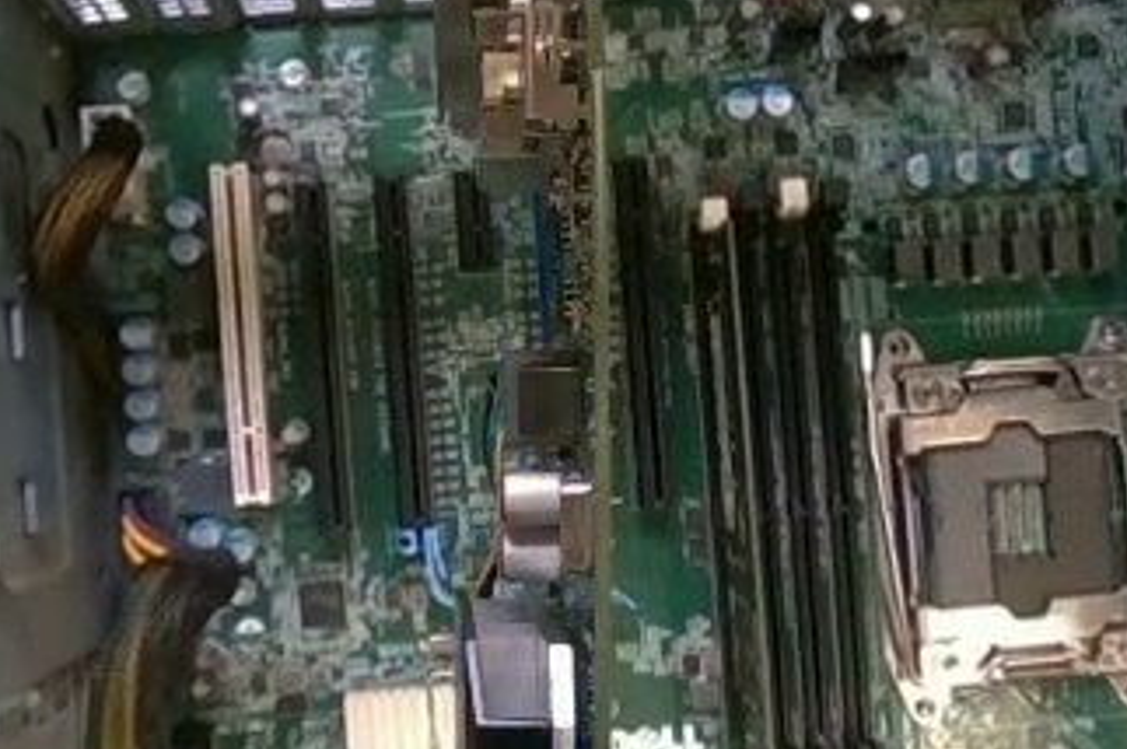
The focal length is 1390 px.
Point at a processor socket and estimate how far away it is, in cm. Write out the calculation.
Pixel: (1016, 463)
Opposite edges: (1010, 357), (1034, 681)
Apparent size = √((1034 - 1010)² + (681 - 357)²) = 325 px
True size ≈ 8.4 cm
Distance from the camera = focal length × true size / apparent size = 1390 × 8.4 / 325 = 35.9 cm
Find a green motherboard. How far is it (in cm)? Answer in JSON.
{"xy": [985, 131], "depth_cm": 35.7}
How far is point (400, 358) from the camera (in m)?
0.352
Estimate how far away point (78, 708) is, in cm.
33.5
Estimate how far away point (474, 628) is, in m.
0.158
